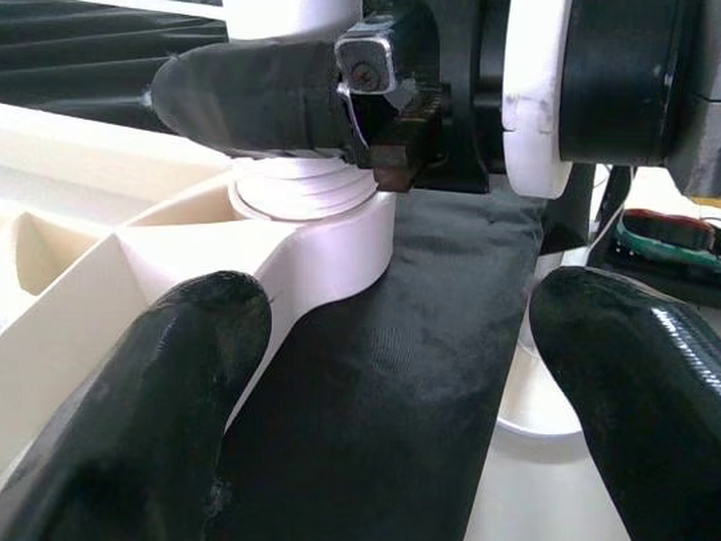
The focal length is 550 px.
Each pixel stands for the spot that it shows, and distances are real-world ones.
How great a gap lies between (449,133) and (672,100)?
0.124 ft

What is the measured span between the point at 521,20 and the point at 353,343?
4.91 inches

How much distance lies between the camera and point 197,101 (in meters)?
0.13

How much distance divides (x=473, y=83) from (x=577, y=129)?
21 millimetres

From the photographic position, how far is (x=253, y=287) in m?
0.10

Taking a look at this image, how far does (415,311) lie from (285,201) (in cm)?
6.6

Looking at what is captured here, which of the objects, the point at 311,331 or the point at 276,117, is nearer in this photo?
the point at 276,117

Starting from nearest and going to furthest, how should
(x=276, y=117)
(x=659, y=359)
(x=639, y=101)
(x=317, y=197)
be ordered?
(x=659, y=359), (x=639, y=101), (x=276, y=117), (x=317, y=197)

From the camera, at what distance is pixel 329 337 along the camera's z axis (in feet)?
0.63

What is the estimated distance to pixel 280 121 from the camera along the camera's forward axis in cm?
11.9

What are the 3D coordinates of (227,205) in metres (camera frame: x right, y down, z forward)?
(-0.044, -0.022, 0.180)

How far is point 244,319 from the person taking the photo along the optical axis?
0.09m

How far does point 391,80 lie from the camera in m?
0.10

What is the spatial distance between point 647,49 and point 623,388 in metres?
0.05

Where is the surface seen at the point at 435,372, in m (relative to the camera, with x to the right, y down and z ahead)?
(0.024, 0.033, 0.180)

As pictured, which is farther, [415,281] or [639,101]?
[415,281]

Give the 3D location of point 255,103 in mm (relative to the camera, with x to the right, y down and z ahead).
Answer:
(-24, -37, 121)

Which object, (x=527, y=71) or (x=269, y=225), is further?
(x=269, y=225)

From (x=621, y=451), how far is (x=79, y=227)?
0.16m

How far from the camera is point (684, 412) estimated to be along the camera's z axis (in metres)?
0.06

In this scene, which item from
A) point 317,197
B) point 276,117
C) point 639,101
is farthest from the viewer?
point 317,197

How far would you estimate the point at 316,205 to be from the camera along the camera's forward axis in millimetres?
167

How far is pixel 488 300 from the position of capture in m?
0.20
